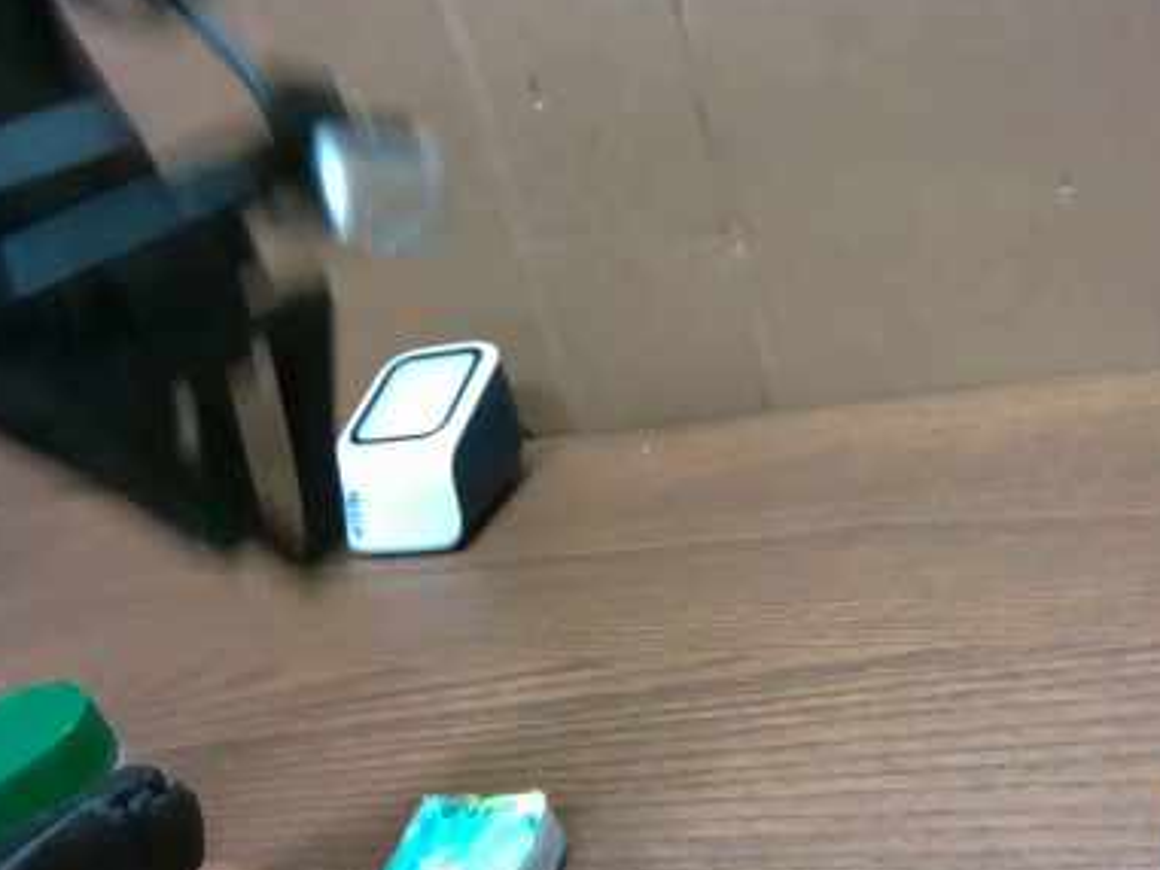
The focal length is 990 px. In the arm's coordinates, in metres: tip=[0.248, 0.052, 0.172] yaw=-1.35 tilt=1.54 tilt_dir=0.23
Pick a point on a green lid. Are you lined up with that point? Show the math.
Green lid: pixel (25, 752)
Spot straight below the gripper: below the picture
Gap right in the picture: about -0.262 m
Gap up in the picture: about 0.180 m
Picture right, in the arm's axes = (cos(yaw), sin(yaw)) = (cos(-1.35), sin(-1.35)) = (0.219, -0.976)
Picture up, in the arm's axes = (-sin(yaw), cos(yaw)) = (0.976, 0.219)
Move = gap right * picture right + gap up * picture up = -0.262 * (0.219, -0.976) + 0.180 * (0.976, 0.219) = (0.118, 0.295) m
Target = tip + move = (0.248, 0.052) + (0.118, 0.295) = (0.366, 0.347) m
Length of the move = sqrt(0.118^2 + 0.295^2) = 0.318 m
Lined up (within 0.02 m)? 0.318 >= 0.02, so no
